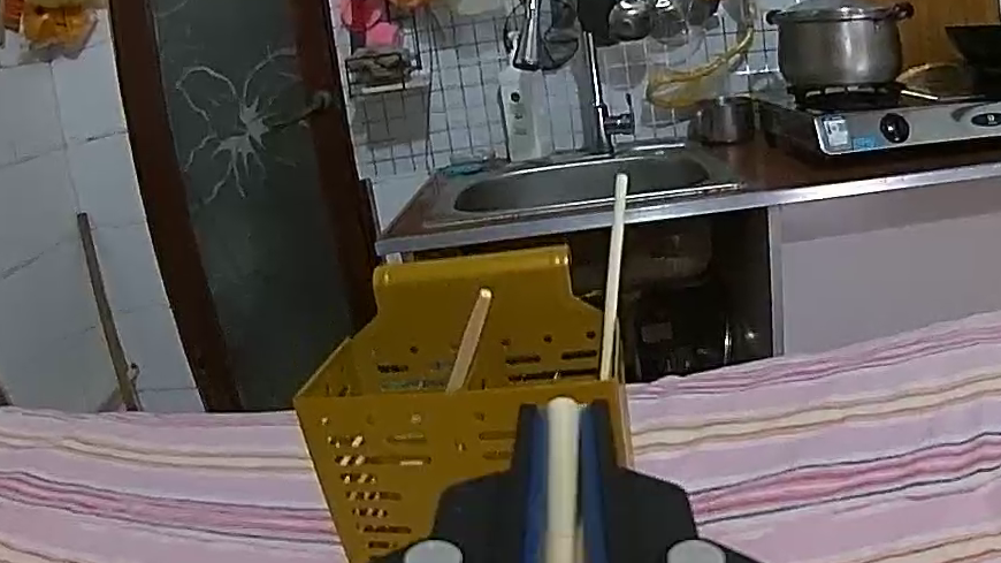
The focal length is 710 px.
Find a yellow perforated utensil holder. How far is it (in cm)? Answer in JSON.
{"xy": [386, 428], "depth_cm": 30.7}
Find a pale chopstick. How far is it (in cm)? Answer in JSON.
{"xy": [475, 325], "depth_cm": 28.9}
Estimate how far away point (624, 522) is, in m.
0.083
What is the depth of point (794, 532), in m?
0.343
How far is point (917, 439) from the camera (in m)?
0.393
